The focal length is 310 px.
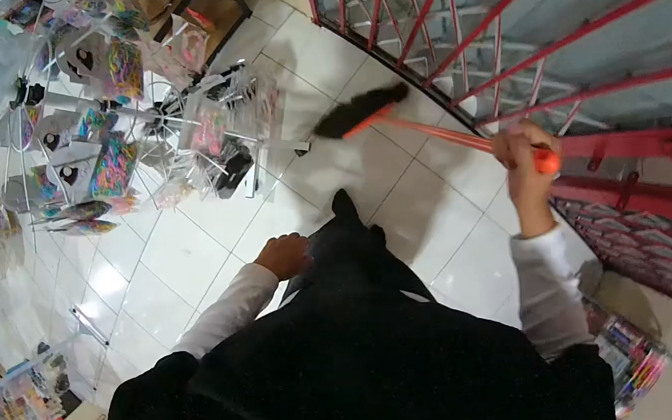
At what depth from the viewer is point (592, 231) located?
1099 mm

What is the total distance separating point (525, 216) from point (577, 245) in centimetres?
138.5

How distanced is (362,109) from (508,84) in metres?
0.58

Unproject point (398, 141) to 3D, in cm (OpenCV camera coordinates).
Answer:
(24.8, -26.6, 117.5)

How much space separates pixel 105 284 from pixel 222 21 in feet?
5.13

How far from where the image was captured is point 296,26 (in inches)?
44.78

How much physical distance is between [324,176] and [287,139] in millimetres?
212

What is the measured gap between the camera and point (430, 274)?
123.9 centimetres

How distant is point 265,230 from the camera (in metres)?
1.27

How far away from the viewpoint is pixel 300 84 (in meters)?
1.18

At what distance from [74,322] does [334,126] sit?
206.9 centimetres

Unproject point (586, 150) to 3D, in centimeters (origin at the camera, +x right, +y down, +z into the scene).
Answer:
(69.4, -14.6, 62.9)

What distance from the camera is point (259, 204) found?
1.26m

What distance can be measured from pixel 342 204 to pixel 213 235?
1.937 ft

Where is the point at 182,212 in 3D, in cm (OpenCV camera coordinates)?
(-68.4, 2.2, 125.5)

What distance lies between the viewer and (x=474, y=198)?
3.999ft

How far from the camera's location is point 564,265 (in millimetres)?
284

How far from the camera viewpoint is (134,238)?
1.31 metres
